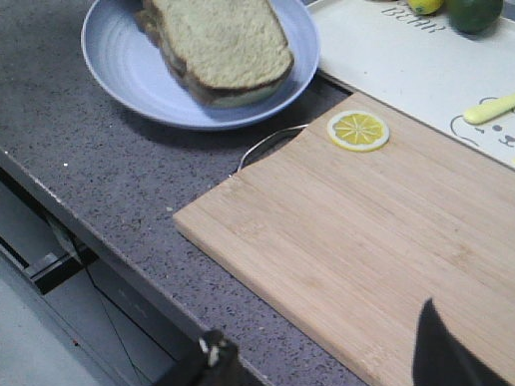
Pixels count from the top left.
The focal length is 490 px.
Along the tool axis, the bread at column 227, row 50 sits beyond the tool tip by 39.7 cm.
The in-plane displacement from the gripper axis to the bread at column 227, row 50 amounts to 8.8 cm to the left and 6.4 cm up.
